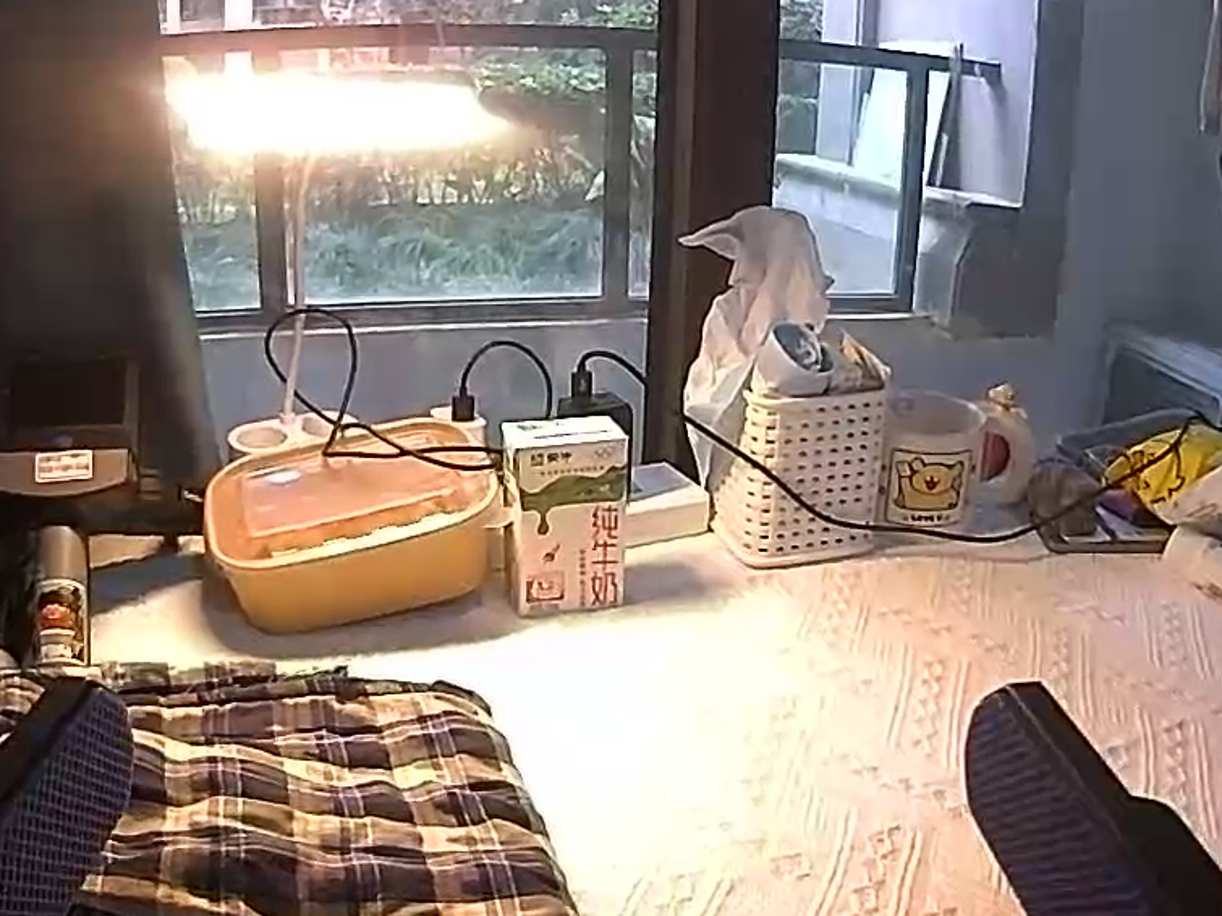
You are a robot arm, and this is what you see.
[request] If the hand sits mid-frame, which side of it, left or right, has less room to spare because of the yellow container at pixel (x=319, y=538)?
[reply] left
[request] Is the white basket at pixel (x=823, y=442) neither right of the centre nor in the exact middle of the photo?
[reply] no
[request] With the camera held level facing north, which way from centre lies the white basket at pixel (x=823, y=442), west or east?
[reply] east
